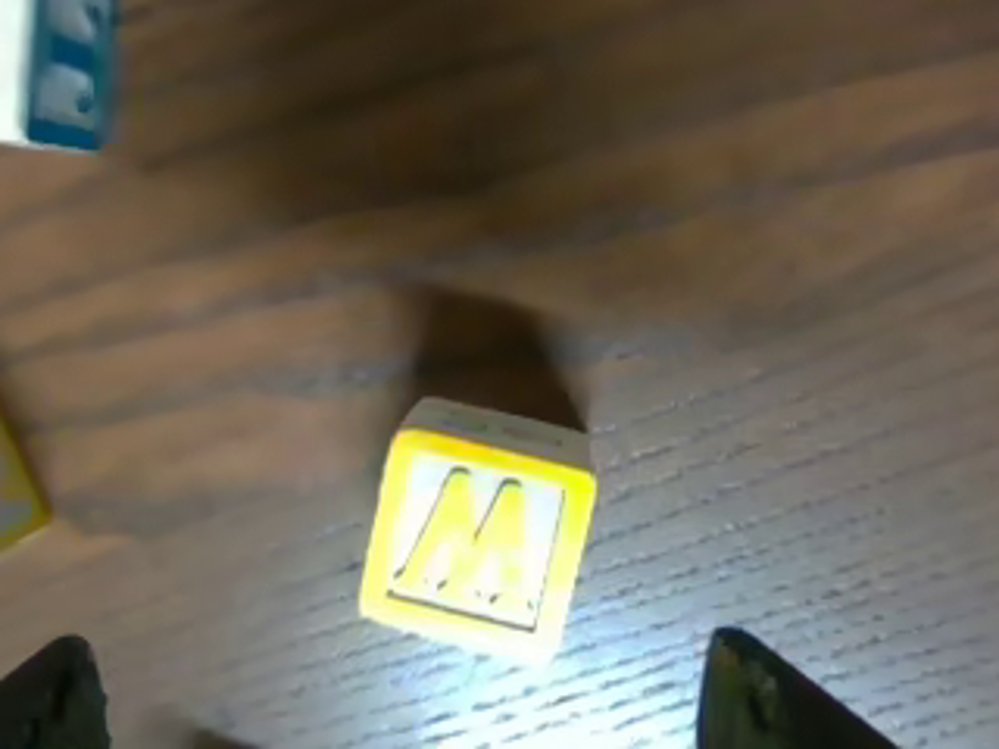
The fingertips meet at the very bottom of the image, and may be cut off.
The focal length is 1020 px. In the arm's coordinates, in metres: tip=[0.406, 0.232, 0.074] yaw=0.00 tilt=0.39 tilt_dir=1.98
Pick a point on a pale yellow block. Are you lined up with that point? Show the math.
Pale yellow block: at (488, 485)
Spot straight below the gripper: (443, 569)
Gap right in the image ~ 0.007 m
Gap up in the image ~ 0.013 m
Image right, in the arm's axes = (cos(yaw), sin(yaw)) = (cos(0.00), sin(0.00)) = (1.000, 0.000)
Image up, in the arm's axes = (-sin(yaw), cos(yaw)) = (0.000, 1.000)
Move = gap right * image right + gap up * image up = 0.007 * (1.000, 0.000) + 0.013 * (0.000, 1.000) = (0.007, 0.013) m
New position = tip + move = (0.406, 0.232) + (0.007, 0.013) = (0.413, 0.245) m
Length of the move = sqrt(0.007**2 + 0.013**2) = 0.015 m
Lined up (within 0.02 m)? 0.015 < 0.02, so yes
